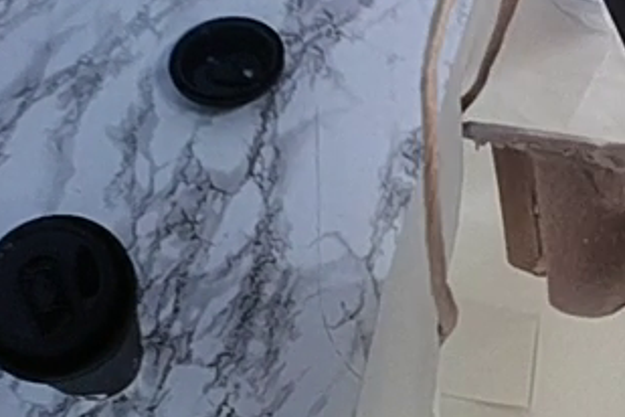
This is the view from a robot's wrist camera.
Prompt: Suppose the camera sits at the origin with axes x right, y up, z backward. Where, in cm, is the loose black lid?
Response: (-5.6, 11.8, -53.5)

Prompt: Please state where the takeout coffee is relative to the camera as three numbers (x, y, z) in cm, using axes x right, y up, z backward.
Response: (-11.7, -4.4, -31.3)

